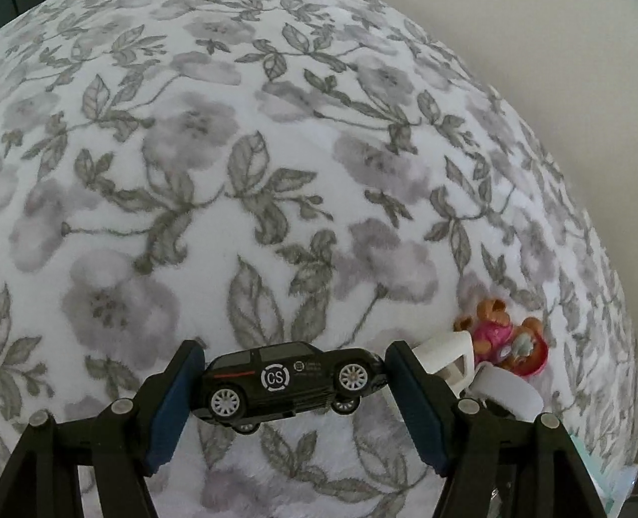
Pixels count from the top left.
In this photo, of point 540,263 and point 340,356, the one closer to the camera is point 340,356.
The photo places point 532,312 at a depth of 21 cm.
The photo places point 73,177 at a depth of 15 cm.
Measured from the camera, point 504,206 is 24 cm away.
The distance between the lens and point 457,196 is 22 cm.
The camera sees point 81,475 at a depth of 10 cm.
